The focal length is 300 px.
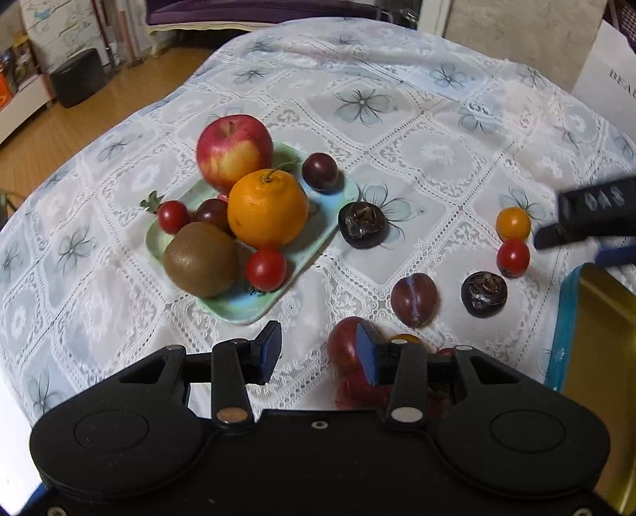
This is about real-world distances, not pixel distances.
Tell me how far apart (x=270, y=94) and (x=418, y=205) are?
0.277m

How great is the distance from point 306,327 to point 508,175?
318 mm

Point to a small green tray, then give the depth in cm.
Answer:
(254,306), 23.4 cm

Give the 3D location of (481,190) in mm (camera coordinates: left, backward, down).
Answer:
(-184, -301, -79)

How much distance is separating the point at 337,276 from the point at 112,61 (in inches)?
99.86

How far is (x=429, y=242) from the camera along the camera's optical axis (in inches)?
10.45

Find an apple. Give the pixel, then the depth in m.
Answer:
(233,152), 0.238 m

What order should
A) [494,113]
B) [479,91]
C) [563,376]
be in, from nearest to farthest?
1. [563,376]
2. [494,113]
3. [479,91]

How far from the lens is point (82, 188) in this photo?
31.8 centimetres

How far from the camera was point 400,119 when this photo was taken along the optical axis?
0.363 m

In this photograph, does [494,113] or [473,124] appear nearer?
[473,124]

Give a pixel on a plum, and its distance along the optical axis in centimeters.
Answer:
[414, 300], 21.3 centimeters

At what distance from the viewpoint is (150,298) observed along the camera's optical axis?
0.229m

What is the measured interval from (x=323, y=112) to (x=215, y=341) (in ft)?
0.987

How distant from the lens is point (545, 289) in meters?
0.237

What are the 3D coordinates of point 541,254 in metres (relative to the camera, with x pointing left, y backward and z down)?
(-0.240, -0.259, -0.005)

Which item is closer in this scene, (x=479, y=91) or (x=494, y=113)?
(x=494, y=113)

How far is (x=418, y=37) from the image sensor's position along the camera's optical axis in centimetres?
53.8

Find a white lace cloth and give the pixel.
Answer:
(398, 131)

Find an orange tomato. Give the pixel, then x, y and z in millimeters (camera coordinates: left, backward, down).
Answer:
(513, 223), at (-189, -246, -35)

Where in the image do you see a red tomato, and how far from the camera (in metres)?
(513,257), 0.233 metres

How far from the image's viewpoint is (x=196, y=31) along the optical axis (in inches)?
62.92

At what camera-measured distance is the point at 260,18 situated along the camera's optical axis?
101.5cm
